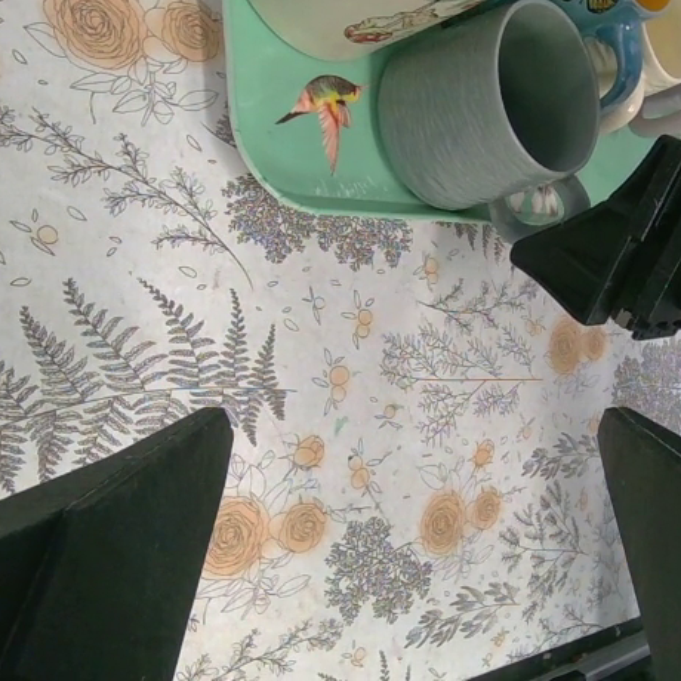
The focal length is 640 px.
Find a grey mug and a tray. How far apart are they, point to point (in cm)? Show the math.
Grey mug: at (487, 95), depth ≈ 30.2 cm
Tray: at (270, 70), depth ≈ 31.4 cm
Difference in the image plane ≈ 10.8 cm
Depth difference = 31.4 − 30.2 = 1.2 cm
Total distance = √(difference in the image plane² + depth difference²) = √(10.8² + 1.2²) = 10.9 cm
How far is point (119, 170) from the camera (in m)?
0.271
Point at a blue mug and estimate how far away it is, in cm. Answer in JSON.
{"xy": [601, 3], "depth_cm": 33.5}
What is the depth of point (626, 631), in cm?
57.7
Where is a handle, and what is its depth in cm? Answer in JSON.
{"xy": [680, 119], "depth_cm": 49.4}
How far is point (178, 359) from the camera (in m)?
0.290
